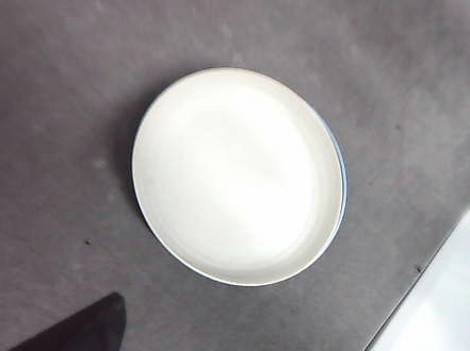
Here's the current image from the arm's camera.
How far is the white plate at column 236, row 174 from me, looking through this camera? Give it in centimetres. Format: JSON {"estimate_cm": 46.4}
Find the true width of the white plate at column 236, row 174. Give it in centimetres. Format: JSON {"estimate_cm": 20.9}
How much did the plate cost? Can't tell from the photo.
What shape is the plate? The plate is round.
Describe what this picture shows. An empty white plate with a bluish edge sits on a dark grey surface, with a black object at the lower left and a white area at the lower right.
